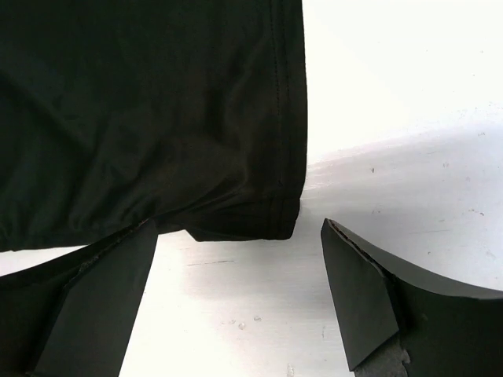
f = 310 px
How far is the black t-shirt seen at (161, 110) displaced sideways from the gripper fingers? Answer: 5.6 cm left.
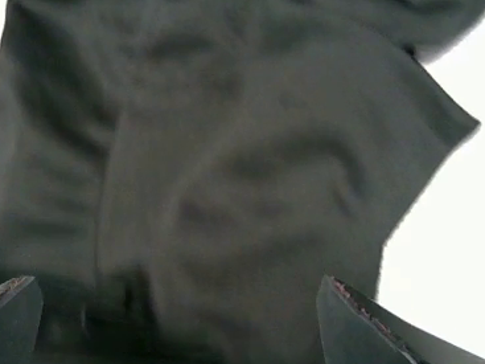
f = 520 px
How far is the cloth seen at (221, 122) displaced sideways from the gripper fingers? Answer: 1.5 cm right.
